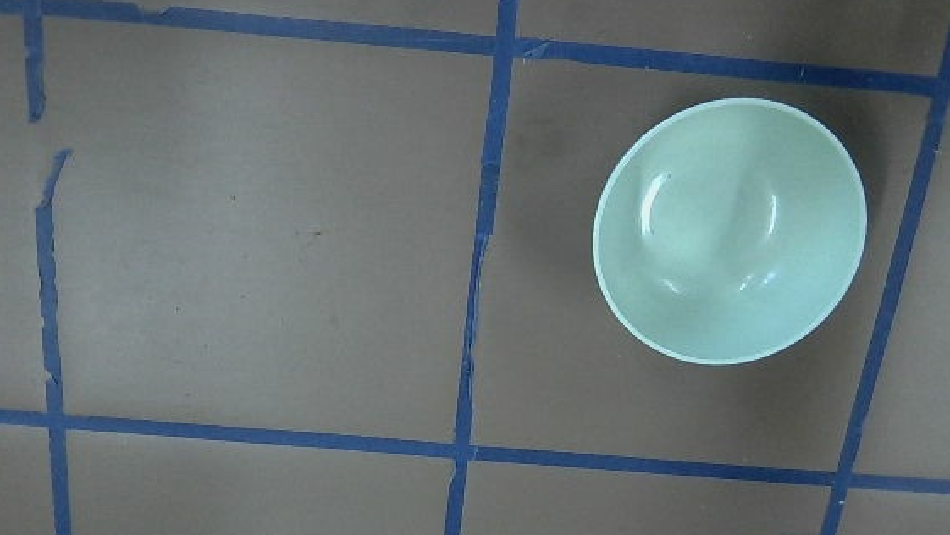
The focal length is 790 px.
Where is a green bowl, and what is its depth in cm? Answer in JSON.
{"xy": [730, 224], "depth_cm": 44.0}
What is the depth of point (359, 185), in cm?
43.7
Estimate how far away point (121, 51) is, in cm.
41.5
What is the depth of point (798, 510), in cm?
49.9
